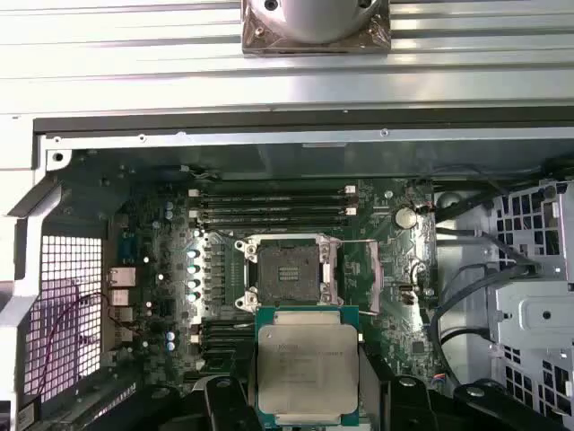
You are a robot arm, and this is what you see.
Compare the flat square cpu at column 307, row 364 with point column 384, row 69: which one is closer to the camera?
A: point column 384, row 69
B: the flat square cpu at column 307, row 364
B
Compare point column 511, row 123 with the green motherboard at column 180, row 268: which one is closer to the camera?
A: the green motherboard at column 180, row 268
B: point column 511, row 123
B
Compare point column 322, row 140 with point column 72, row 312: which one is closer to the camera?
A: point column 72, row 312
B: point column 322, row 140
B
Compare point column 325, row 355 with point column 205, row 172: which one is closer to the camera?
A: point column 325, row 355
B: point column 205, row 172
A
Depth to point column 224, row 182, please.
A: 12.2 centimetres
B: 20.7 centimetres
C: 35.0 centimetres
C
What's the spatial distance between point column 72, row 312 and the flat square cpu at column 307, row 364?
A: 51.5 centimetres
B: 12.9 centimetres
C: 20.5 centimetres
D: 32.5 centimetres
C
